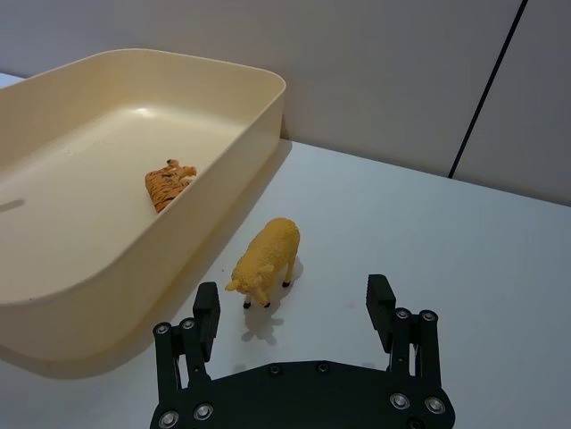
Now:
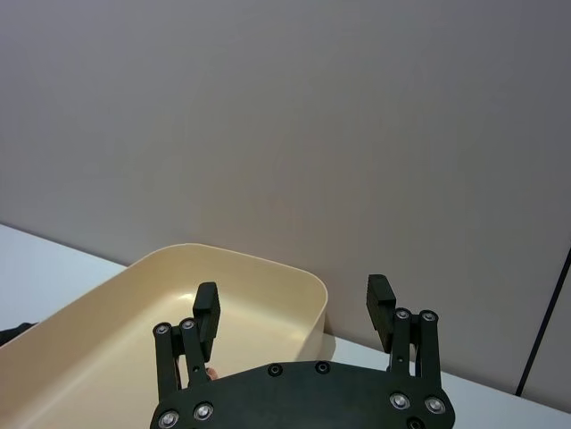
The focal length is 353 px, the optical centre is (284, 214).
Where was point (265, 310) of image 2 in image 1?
[223, 119]
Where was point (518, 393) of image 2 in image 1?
[451, 175]
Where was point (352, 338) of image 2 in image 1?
[308, 142]
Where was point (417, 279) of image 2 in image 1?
[371, 65]
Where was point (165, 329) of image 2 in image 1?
on the gripper
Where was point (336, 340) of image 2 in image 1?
[293, 144]
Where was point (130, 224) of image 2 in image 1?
[69, 36]
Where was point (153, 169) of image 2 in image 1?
out of view
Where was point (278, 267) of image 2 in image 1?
[236, 68]
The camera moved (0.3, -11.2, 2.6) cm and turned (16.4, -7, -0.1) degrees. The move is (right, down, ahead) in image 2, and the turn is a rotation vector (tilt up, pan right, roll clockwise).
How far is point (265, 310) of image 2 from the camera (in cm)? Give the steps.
Match in image 1: (223, 119)
Lens distortion: small
With the camera's turn undone = (223, 119) rotated by (-16.4, 7, 0.1) degrees = (268, 223)
Shift in y = 223 − 310 = -87 px
Pixels from centre = 223 − 214 = 9 px
Depth = (focal length × move down − pixels from centre × move ahead) ÷ shift = (353 × (-11.2) − 9 × 2.6) ÷ (-87) = (-3953.6 − 23.4) ÷ (-87) = -3977 ÷ (-87) = 45.7 cm
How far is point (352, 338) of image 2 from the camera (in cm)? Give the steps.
Match in image 1: (308, 142)
Lens distortion: small
With the camera's turn undone = (308, 142) rotated by (-16.4, 7, 0.1) degrees = (351, 244)
Shift in y = 244 − 338 = -94 px
Pixels from centre = 244 − 214 = 30 px
Depth = (focal length × move down − pixels from centre × move ahead) ÷ shift = (353 × (-11.2) − 30 × 2.6) ÷ (-94) = (-3953.6 − 78) ÷ (-94) = -4031.6 ÷ (-94) = 42.9 cm
